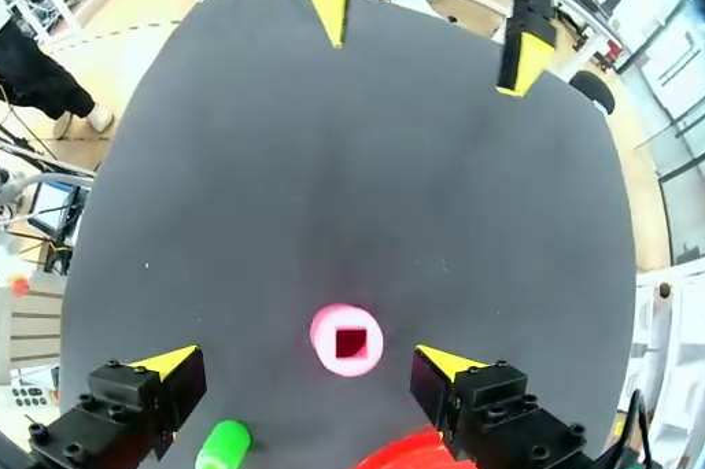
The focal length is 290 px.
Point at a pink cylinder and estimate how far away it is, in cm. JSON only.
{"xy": [344, 333], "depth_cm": 14.0}
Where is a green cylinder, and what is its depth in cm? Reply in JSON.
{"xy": [220, 457], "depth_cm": 12.7}
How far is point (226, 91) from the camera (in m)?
0.226
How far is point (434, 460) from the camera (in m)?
0.153
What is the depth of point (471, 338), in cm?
19.0
